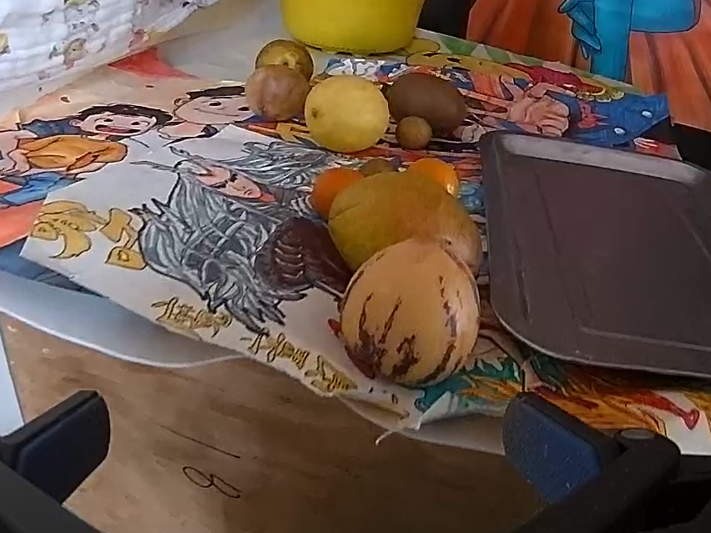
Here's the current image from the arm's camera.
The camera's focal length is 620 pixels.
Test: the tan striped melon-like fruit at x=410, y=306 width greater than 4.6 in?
no
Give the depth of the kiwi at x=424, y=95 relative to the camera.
18.3 in
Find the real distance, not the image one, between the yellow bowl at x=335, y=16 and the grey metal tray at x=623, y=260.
18.6 in
